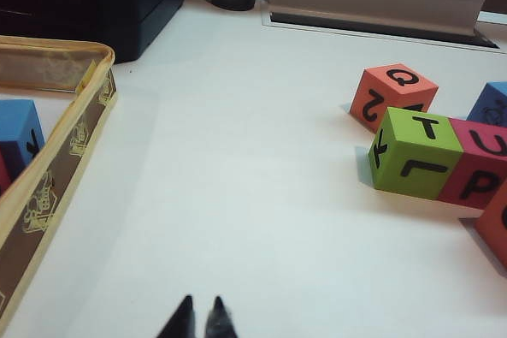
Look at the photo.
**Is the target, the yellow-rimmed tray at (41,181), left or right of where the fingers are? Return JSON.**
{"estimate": "left"}

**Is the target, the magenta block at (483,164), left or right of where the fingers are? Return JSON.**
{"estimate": "right"}

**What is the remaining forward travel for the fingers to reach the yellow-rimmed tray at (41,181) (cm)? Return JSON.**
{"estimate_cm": 12.9}

